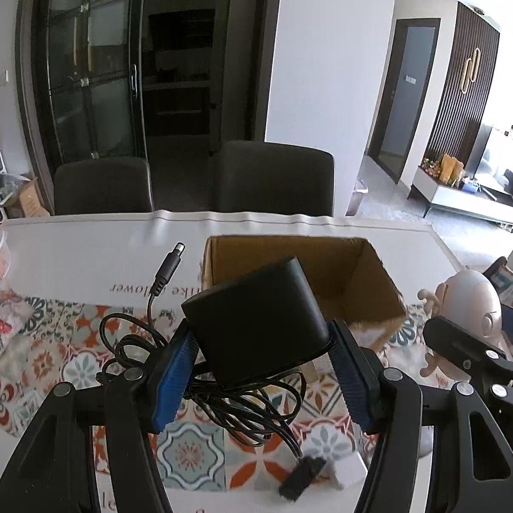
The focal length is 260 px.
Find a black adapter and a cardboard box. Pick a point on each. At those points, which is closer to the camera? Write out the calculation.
Black adapter: at (257, 326), depth ≈ 10.1 cm
Cardboard box: at (351, 286), depth ≈ 42.3 cm
Comparison: 10.1 < 42.3
Answer: black adapter
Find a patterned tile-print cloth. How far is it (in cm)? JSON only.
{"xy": [58, 345], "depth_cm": 34.0}
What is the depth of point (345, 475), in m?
0.23
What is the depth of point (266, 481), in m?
0.25
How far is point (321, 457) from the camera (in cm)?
27.4
